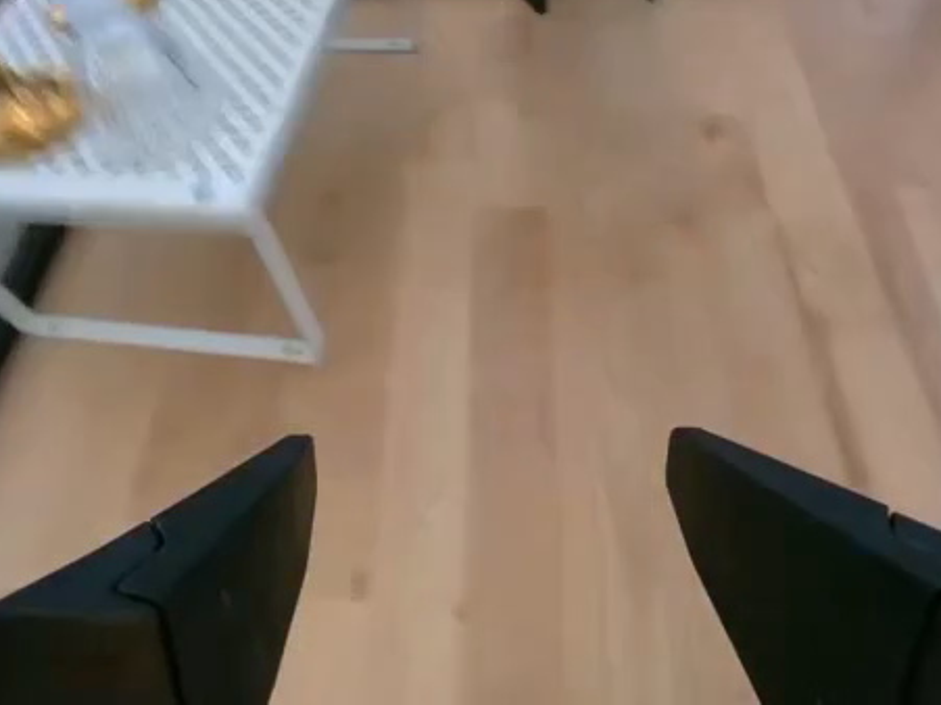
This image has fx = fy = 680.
Robot self-check: advance 0.1 m in gripper direction; still short of the brass holder near (30, 111)?
Answer: yes
Exercise: find the lateral displacement from the fingertips to the brass holder near (30, 111). In m, please.
Answer: left by 0.203 m
